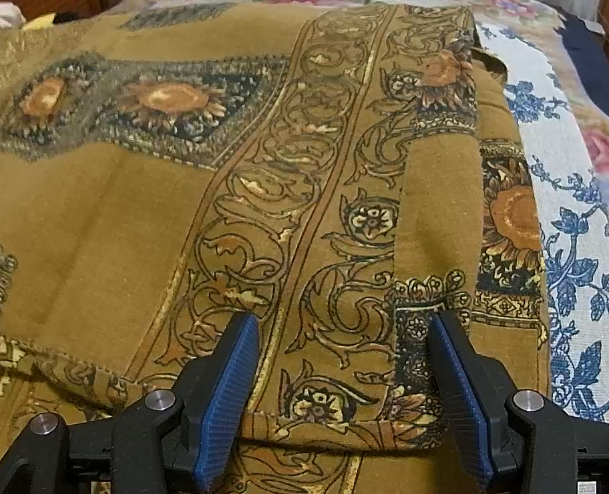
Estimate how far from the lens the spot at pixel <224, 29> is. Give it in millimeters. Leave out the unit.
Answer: 214
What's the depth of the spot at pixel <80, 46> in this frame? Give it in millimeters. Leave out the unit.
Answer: 246
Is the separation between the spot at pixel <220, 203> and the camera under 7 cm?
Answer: no
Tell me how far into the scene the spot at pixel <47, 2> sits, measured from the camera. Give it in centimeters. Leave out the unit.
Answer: 87.8
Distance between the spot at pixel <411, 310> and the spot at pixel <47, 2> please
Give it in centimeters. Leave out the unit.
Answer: 132.5
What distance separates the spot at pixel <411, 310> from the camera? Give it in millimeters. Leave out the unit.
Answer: 116
